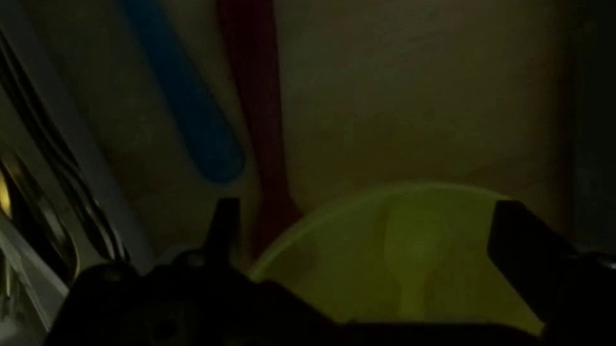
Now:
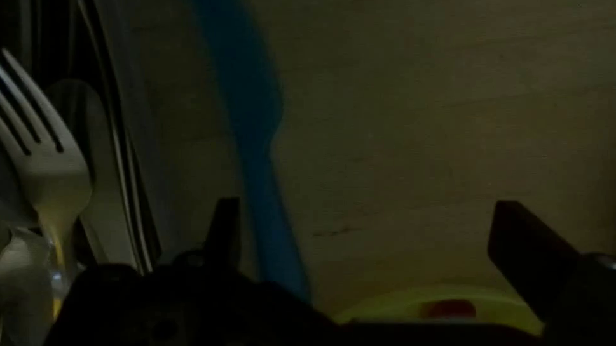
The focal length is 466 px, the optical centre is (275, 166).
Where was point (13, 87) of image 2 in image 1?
out of view
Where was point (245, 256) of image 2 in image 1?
[157, 119]
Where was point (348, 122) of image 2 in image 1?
out of view
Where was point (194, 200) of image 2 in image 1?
[84, 61]
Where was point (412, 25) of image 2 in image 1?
out of view
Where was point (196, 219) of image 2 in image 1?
[92, 84]
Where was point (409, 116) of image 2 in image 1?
out of view
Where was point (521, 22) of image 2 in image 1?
out of view
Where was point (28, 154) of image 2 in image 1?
out of view
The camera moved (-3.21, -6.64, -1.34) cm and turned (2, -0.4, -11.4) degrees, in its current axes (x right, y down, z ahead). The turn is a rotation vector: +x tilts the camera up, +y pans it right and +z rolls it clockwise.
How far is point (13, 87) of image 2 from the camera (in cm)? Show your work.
In image 1: out of view, so can't triangulate
Depth ≈ 14.3 cm
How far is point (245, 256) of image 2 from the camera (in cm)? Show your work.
In image 1: (157, 119)
Lens distortion: small
Without the rotation = (157, 119) rotated by (-2, 0.4, 11.4) degrees = (171, 113)
Parallax in y = 113 − 256 = -143 px
Pixels from centre = 113 − 166 = -53 px
Depth = (focal length × move down − pixels from centre × move ahead) ÷ parallax = (466 × (-6.64) − (-53) × (-1.34)) ÷ (-143) = (-3094.24 − 71.02) ÷ (-143) = -3165.26 ÷ (-143) = 22.1 cm
